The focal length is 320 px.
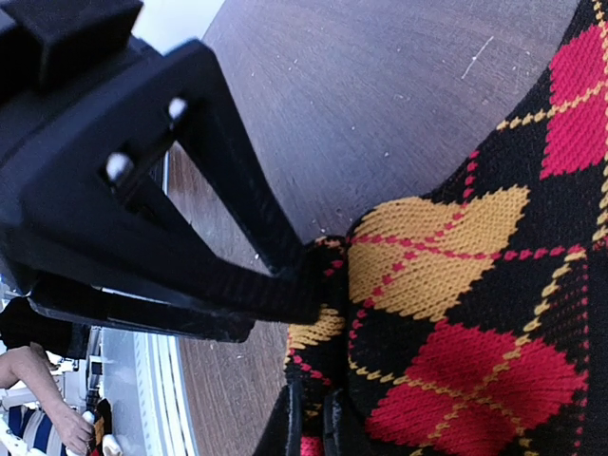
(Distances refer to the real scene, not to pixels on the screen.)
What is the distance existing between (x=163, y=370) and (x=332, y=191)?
0.696 ft

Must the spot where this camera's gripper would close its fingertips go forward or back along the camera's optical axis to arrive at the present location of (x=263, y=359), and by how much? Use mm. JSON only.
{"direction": "forward", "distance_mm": 39}

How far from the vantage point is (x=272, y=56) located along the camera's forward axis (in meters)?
0.196

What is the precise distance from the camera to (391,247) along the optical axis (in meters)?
0.075

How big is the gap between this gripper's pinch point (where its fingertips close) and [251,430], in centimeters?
6.0

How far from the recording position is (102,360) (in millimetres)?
569

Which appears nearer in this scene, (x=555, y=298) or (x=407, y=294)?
(x=555, y=298)

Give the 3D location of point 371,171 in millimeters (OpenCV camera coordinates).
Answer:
(21, -18, 107)

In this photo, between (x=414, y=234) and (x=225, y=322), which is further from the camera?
(x=225, y=322)

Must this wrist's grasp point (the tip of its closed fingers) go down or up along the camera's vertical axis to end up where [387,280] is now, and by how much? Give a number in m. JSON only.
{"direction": "up", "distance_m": 0.042}

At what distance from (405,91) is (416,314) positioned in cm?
7.6

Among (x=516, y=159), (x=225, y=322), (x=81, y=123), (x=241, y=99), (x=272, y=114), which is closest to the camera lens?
(x=81, y=123)

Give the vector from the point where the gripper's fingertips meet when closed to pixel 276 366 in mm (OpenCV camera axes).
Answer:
(-15, 3, 30)

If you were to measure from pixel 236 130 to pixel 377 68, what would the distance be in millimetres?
70

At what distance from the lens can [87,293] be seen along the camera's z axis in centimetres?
8.0

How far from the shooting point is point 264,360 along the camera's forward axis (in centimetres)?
13.0

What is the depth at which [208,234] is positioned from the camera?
0.671 feet

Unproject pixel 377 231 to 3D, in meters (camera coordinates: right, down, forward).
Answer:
(0.017, 0.001, 0.079)

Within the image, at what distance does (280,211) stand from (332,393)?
5.2cm

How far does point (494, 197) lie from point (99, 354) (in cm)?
83.2

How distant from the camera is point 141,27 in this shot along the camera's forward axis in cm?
44.1

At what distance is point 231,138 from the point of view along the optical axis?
0.249ft

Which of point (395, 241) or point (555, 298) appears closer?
point (555, 298)

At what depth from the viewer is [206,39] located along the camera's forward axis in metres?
0.401

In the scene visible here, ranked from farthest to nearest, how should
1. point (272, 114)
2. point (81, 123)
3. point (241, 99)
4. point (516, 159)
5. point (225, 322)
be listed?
point (241, 99) > point (272, 114) > point (225, 322) > point (516, 159) > point (81, 123)

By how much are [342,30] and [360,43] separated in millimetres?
21

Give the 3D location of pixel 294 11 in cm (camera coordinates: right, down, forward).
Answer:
(-0.9, -14.8, 18.9)
